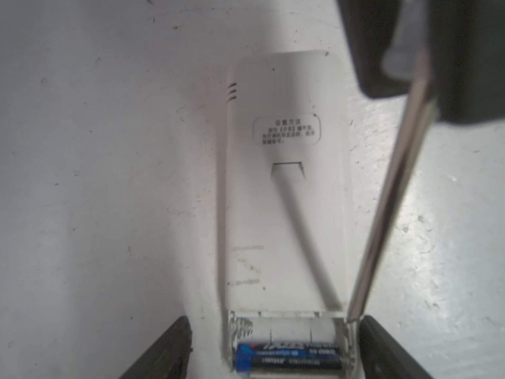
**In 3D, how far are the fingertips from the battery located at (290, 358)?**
0.5 in from the fingertips.

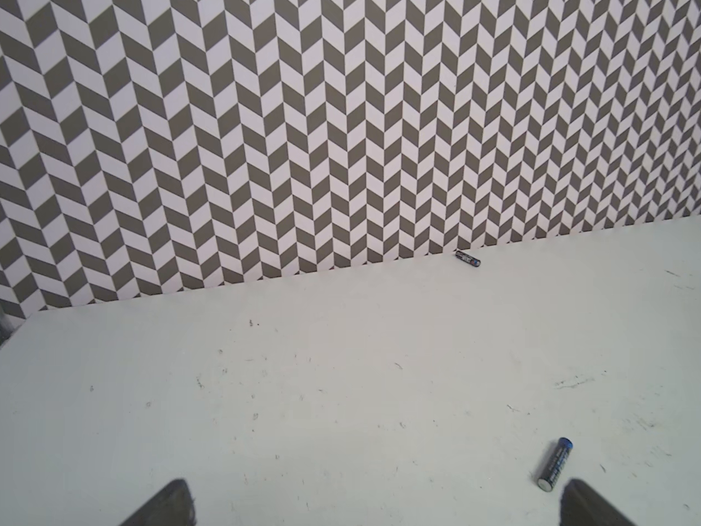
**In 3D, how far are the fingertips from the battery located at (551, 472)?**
8.2 in from the fingertips.

